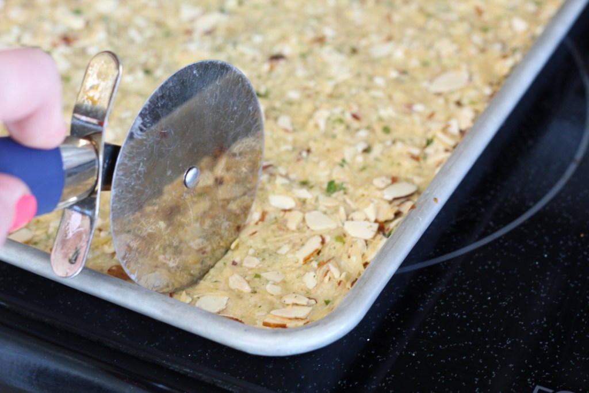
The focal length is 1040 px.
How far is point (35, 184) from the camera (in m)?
0.304
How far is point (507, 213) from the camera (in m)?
0.411
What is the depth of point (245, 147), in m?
0.367
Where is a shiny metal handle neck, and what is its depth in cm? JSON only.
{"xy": [77, 170], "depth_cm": 31.2}
